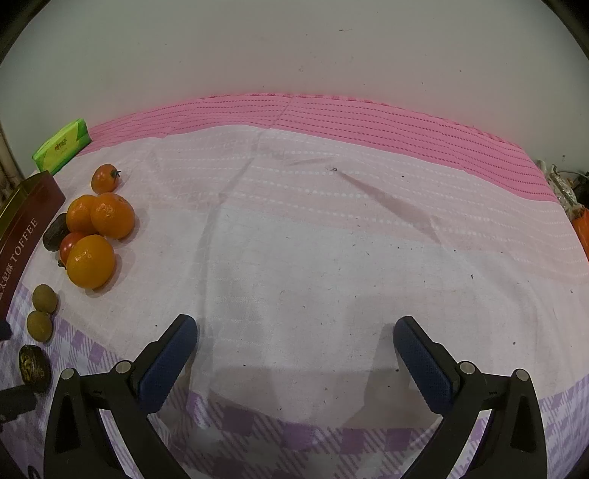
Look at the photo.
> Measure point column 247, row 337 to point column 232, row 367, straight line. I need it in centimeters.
1.7 cm.
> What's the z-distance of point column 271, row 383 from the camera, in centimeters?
9.2 cm.
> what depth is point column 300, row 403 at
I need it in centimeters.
8.6 cm.
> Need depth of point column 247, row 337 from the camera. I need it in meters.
0.105 m.
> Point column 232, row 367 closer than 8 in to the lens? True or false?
True.
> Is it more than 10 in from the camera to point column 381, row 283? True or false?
False.
